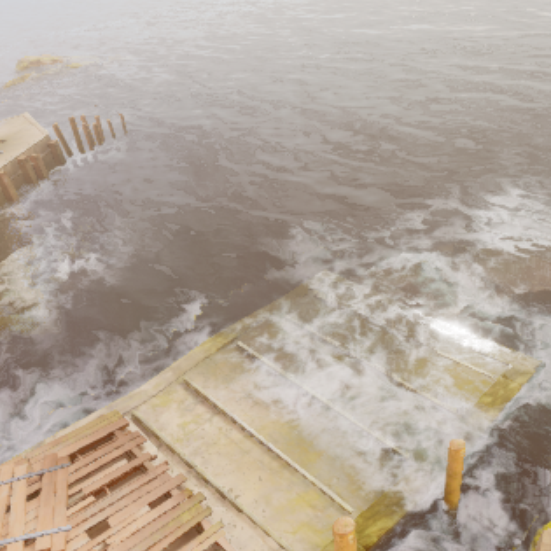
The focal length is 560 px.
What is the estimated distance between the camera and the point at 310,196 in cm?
2372

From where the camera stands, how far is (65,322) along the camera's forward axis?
18.5 m

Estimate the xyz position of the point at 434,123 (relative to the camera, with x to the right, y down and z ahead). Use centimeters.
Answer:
(799, -756, 2812)

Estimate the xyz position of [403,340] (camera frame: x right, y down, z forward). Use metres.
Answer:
(3.29, 1.67, 14.20)

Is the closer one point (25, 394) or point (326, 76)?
point (25, 394)

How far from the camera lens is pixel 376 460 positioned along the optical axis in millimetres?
11104

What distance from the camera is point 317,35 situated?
49530mm

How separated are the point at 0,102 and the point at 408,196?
1573 inches

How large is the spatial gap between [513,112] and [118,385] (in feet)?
74.8

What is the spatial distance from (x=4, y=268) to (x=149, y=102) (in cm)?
2250

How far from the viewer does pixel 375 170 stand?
24741 millimetres

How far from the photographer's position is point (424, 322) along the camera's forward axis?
48.1ft

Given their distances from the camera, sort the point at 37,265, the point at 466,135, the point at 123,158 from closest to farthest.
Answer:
the point at 37,265
the point at 466,135
the point at 123,158

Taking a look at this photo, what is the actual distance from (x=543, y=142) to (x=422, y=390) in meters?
16.4

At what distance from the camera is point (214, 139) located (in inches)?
1255

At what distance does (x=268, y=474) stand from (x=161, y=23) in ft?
231

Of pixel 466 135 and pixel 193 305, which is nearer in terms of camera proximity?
pixel 193 305

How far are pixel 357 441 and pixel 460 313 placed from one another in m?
5.06

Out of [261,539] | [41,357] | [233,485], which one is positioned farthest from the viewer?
[41,357]

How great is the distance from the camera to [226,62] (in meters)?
47.2

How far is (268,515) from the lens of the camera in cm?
1034

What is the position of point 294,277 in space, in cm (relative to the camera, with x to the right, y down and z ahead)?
(67, 9, 1888)
